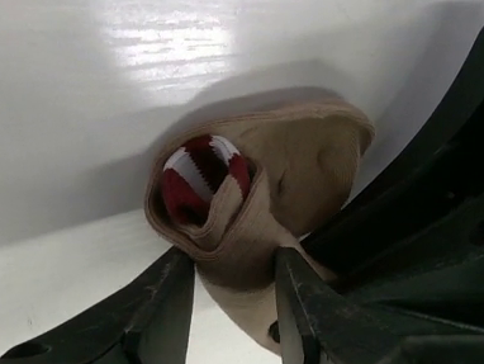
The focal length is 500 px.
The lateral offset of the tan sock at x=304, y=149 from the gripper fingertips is 24 millimetres to the right.
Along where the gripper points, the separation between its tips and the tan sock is 41 millimetres.
